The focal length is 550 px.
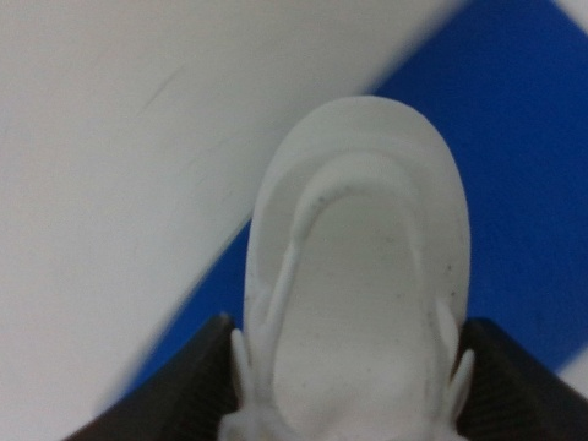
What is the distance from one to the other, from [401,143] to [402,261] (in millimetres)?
36

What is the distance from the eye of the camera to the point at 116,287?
0.19 metres

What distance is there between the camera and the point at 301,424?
0.416 ft

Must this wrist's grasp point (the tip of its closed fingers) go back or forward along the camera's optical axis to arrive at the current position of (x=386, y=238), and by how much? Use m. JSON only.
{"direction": "forward", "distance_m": 0.021}

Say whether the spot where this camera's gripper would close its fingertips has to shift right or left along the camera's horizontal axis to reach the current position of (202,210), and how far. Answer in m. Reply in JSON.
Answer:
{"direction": "left", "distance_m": 0.039}

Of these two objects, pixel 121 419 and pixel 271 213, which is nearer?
pixel 121 419

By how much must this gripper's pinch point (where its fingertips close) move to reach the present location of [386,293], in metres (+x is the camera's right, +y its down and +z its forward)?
(0.013, -0.015, 0.017)

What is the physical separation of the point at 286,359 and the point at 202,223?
63mm

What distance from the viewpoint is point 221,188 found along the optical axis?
176 mm

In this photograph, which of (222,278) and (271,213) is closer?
(271,213)

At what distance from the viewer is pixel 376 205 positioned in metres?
0.14

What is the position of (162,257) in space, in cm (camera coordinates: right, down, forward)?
(-4.4, 1.2, 18.5)

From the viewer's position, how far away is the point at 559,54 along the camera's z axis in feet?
0.48

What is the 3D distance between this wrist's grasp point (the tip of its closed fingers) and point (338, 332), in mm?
17

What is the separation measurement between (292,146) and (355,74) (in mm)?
28

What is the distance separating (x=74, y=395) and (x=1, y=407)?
0.03 meters

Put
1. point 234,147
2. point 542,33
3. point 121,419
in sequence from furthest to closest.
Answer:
point 234,147 > point 542,33 > point 121,419

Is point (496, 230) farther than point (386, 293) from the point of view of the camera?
Yes

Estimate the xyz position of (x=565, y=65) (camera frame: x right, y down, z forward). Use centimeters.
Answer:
(7.3, -4.1, 14.8)

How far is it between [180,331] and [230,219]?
4.3 cm

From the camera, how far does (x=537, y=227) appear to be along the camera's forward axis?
154 millimetres

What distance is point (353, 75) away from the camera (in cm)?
16.1

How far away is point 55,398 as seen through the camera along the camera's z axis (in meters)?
0.20

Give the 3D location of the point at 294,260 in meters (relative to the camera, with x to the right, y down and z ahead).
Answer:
(0.000, 0.010, 0.143)

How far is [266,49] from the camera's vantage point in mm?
167

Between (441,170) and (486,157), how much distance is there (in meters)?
0.01

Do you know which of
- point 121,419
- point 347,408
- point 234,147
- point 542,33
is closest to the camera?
point 121,419
